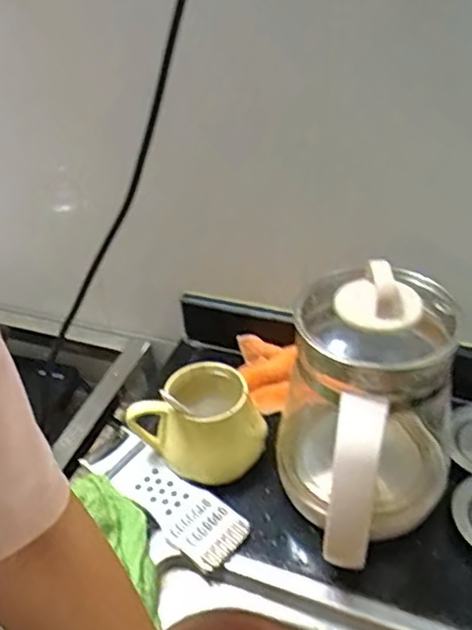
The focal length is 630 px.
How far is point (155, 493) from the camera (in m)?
0.547
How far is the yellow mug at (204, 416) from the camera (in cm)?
56.4
